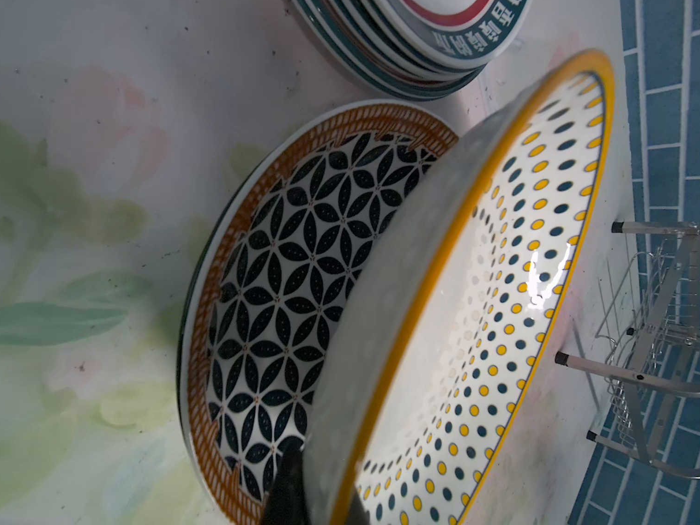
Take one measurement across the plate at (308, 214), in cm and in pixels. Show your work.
Actual size ≈ 14.0 cm
Opposite edges: (194, 463), (378, 101)
Size in pixels = √((378 − 194)² + (463 − 101)²) = 406 px
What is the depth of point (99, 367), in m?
0.127
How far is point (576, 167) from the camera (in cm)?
13.9
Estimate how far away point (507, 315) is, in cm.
17.9
